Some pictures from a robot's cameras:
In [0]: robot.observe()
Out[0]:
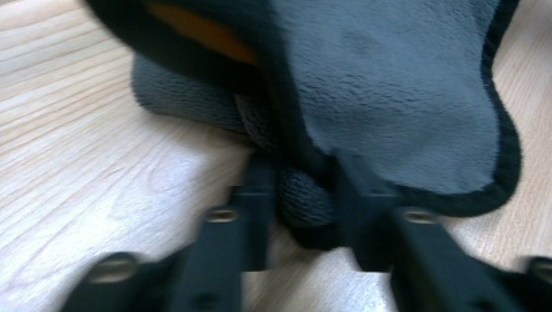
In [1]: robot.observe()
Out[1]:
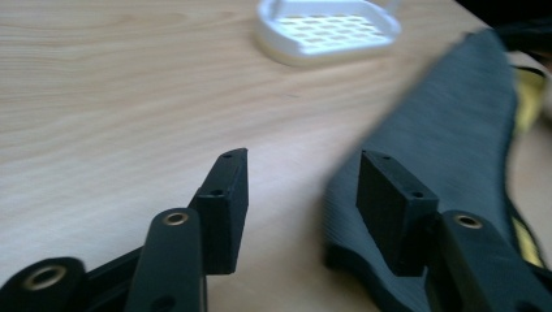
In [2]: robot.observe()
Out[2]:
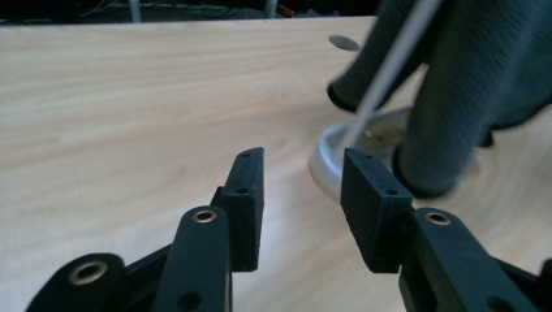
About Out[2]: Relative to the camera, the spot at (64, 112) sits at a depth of nine inches.
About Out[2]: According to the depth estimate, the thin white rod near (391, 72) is six inches from the camera.
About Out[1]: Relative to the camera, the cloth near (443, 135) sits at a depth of ten inches.
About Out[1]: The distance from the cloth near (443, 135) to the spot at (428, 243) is eight inches.
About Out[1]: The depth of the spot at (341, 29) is eleven inches.
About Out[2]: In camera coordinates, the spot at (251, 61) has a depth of thirteen inches.
